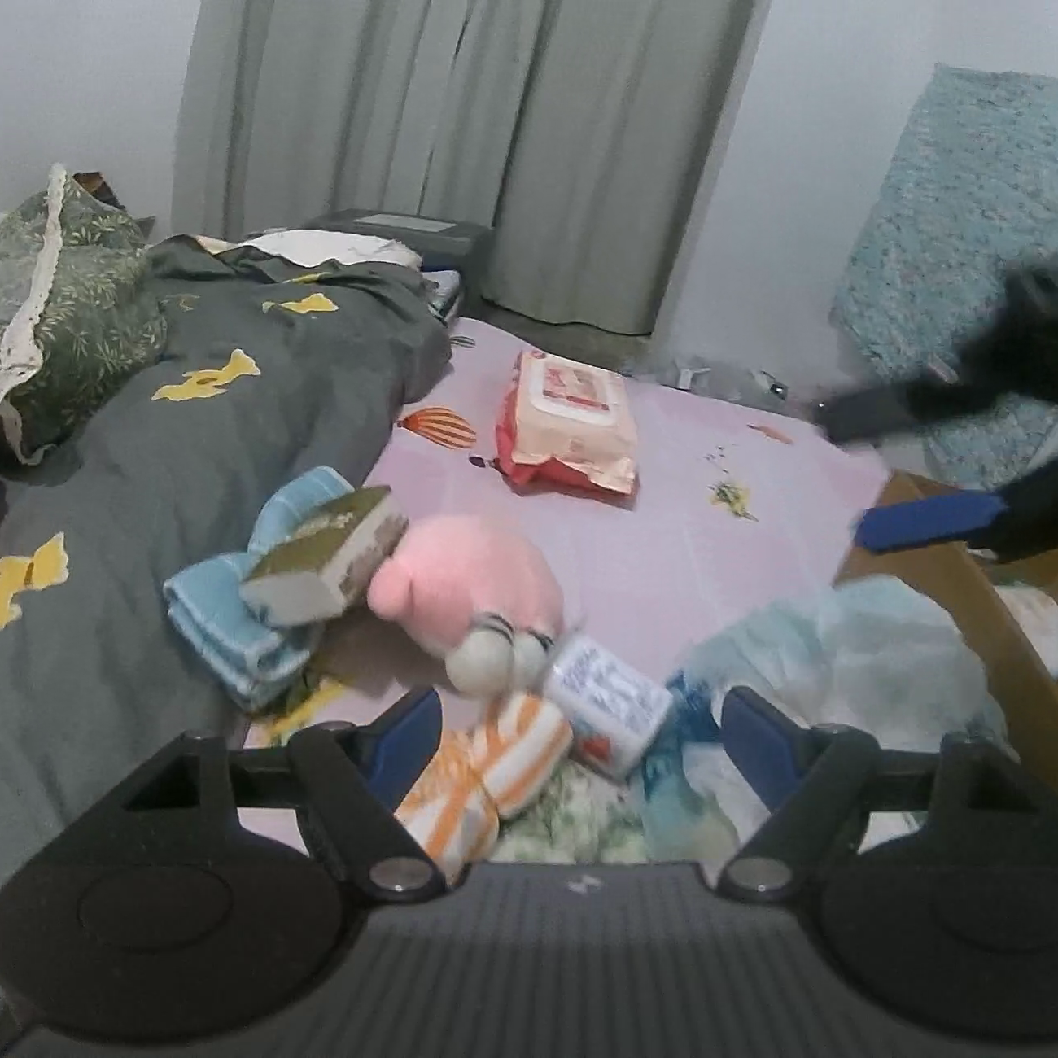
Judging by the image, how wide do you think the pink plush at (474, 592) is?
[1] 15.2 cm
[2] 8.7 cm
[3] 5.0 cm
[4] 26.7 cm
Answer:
[2] 8.7 cm
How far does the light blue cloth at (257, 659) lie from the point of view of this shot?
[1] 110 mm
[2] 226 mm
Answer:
[2] 226 mm
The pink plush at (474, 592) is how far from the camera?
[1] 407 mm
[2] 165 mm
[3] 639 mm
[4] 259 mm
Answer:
[4] 259 mm
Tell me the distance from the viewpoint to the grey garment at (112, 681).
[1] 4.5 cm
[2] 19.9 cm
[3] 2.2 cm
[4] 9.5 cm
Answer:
[2] 19.9 cm
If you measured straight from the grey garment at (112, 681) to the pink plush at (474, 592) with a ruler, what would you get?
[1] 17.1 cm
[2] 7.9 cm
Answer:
[1] 17.1 cm
